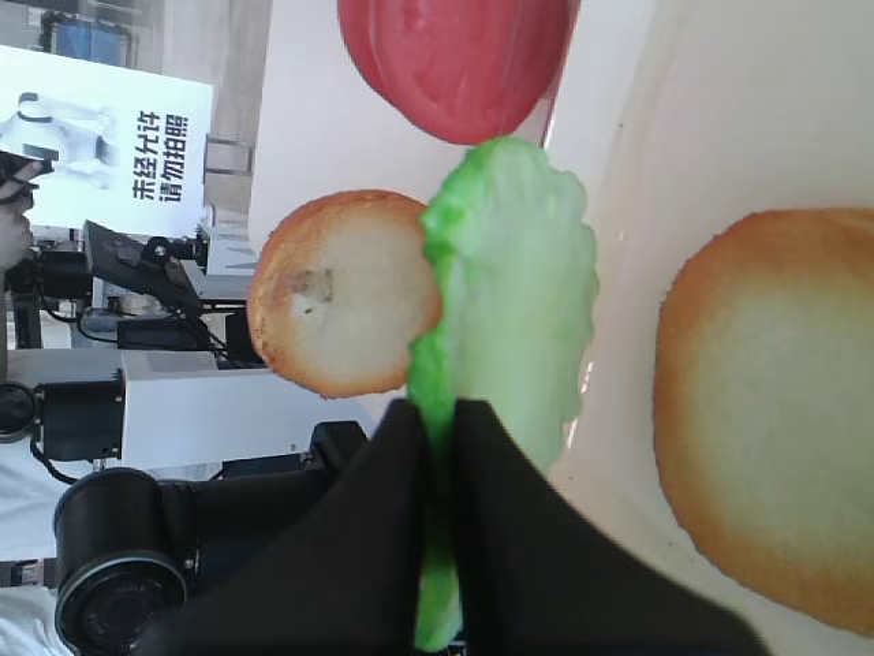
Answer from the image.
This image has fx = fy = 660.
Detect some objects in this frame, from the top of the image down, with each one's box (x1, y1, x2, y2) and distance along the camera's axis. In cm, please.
- white plate: [550, 0, 874, 656]; 18.8 cm
- white sign: [0, 46, 213, 238]; 229.7 cm
- round bread bun: [249, 190, 441, 398]; 27.4 cm
- round bread bun: [654, 209, 874, 636]; 16.6 cm

